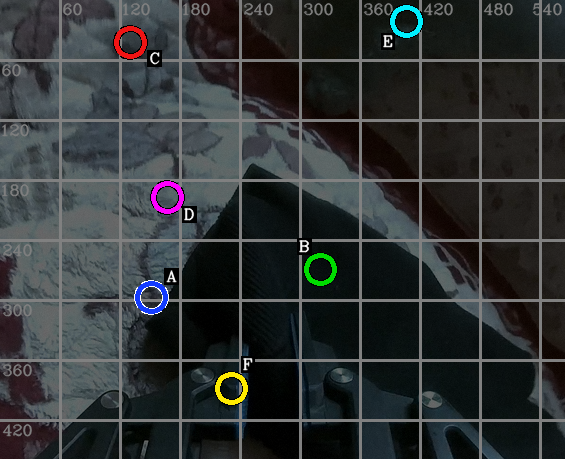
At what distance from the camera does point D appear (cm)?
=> 16.8 cm
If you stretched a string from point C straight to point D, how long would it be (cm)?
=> 18.7 cm
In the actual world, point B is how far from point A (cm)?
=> 8.4 cm
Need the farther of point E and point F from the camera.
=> point E
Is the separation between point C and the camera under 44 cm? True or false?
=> true
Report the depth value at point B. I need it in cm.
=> 14.1 cm
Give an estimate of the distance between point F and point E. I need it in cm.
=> 42.6 cm
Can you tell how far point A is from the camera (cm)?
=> 13.0 cm
